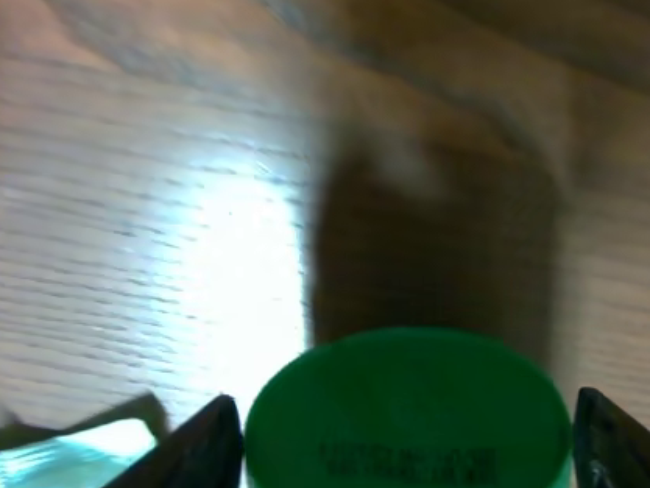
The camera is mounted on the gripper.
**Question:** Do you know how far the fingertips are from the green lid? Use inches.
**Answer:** 0.3

